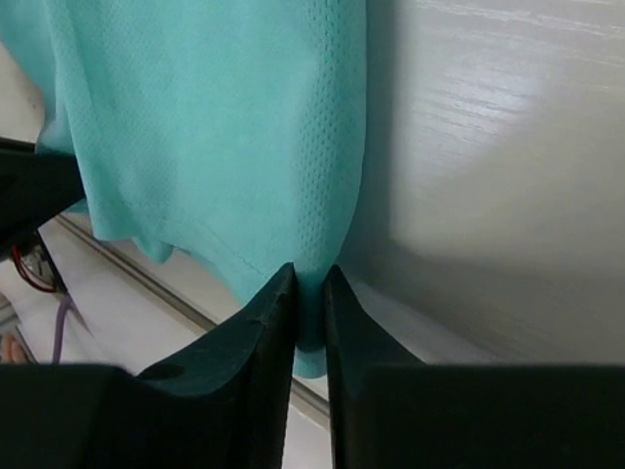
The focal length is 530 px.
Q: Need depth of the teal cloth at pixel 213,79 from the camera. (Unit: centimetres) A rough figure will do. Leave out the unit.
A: 15
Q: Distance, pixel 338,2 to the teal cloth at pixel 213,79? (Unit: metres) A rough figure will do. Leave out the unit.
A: 0.06
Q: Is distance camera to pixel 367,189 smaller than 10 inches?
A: Yes
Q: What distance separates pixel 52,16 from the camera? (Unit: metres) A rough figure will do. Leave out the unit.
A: 0.16
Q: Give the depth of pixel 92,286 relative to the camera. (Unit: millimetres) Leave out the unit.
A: 367
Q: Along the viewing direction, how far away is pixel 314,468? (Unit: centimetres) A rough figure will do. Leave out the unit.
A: 23
